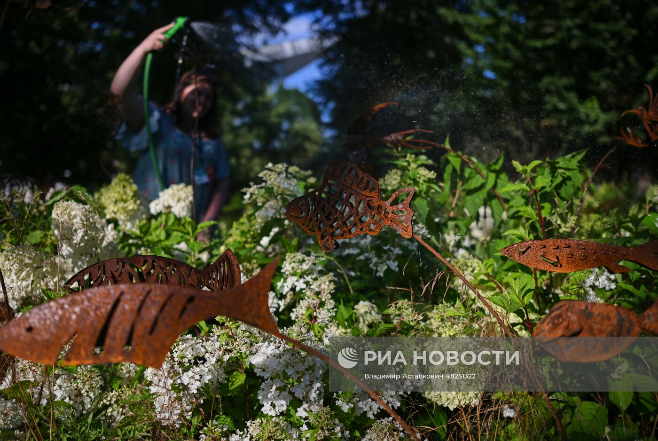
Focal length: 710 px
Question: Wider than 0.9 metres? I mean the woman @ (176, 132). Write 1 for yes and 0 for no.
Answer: 0

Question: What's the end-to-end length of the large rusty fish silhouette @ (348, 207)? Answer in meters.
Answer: 0.29 metres

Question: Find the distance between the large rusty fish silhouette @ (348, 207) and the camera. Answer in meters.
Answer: 1.68 metres

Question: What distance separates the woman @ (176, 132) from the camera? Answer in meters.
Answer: 3.00 metres

